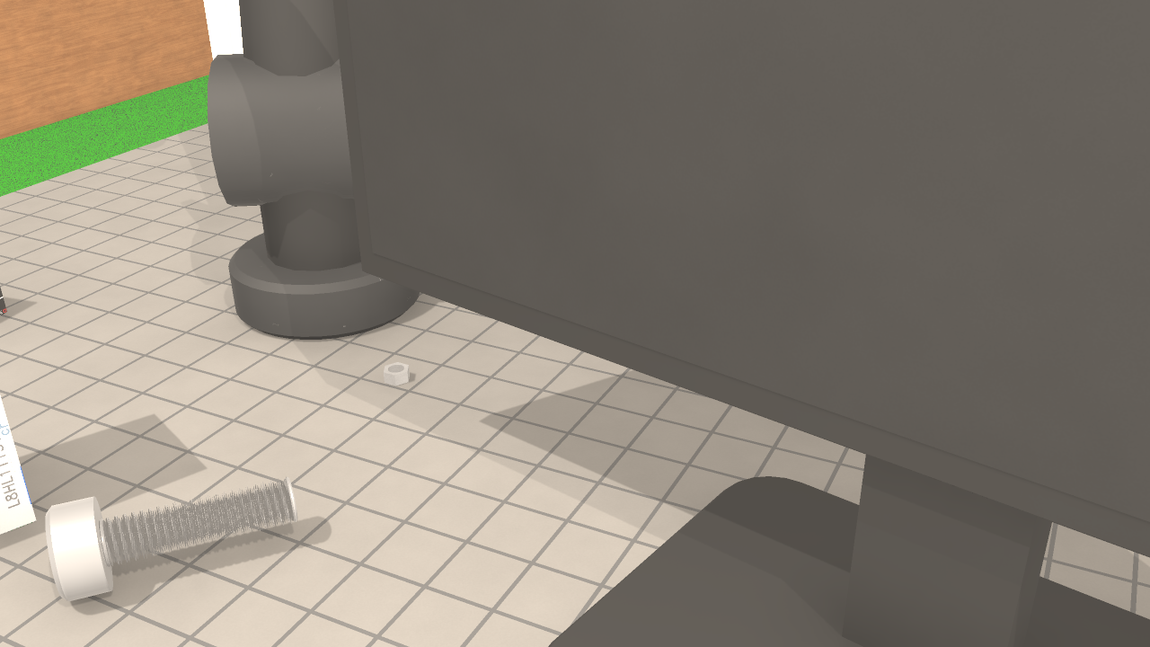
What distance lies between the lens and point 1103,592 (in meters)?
0.423

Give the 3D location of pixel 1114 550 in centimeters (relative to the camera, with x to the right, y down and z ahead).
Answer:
(22.4, 9.4, 44.7)

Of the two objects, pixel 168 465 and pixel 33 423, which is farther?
pixel 33 423

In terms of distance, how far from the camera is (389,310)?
2.084 feet

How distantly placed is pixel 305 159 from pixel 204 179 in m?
0.338

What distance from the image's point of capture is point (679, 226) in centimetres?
35.6

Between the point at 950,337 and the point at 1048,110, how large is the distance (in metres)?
0.070

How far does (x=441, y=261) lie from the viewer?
439mm

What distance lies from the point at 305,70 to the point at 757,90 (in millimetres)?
341

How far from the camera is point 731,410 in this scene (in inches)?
21.64

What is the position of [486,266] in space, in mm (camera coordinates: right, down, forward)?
(-35, -22, 423)

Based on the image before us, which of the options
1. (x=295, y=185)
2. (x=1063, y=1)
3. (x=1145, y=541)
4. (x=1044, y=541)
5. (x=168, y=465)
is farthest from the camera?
(x=295, y=185)

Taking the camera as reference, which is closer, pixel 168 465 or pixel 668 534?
pixel 668 534

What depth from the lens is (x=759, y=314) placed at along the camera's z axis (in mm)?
348

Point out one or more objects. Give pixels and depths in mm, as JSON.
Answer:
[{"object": "nut", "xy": [396, 374], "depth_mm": 573}]

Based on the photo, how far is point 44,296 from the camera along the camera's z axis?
681 millimetres

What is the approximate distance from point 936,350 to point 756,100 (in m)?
0.090

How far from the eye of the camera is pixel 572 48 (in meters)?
0.357
